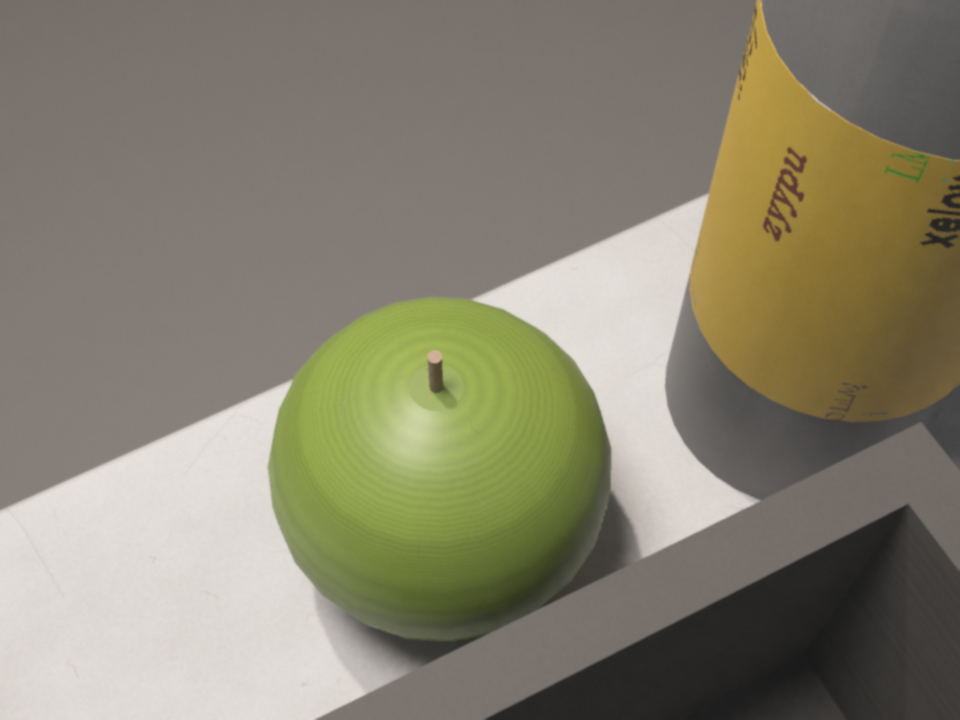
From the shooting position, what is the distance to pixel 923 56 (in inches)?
6.34

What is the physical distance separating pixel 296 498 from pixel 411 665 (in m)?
0.053

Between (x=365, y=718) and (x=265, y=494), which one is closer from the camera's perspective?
(x=365, y=718)

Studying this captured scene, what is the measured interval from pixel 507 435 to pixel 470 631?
0.040m

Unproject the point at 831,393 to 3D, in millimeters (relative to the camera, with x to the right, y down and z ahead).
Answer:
(66, 6, 229)

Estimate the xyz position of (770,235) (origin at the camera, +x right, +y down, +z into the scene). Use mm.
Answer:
(49, -21, 207)

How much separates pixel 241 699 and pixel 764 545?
0.118 metres

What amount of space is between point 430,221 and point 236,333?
0.777ft

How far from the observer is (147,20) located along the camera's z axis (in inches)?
57.16

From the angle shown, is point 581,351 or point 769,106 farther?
point 581,351

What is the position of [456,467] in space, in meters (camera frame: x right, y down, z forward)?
(-0.004, 0.018, 0.210)

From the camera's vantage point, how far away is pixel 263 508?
270 mm

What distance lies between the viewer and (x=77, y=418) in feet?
3.831

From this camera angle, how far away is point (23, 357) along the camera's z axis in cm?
120.4

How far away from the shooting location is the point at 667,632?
18.2cm

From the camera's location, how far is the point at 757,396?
242mm

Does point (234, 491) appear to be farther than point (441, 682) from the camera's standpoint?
Yes

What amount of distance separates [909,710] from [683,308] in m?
0.092

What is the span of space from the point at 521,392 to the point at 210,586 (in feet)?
0.291

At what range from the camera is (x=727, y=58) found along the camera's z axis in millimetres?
1421

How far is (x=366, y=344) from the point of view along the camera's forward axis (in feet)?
0.735
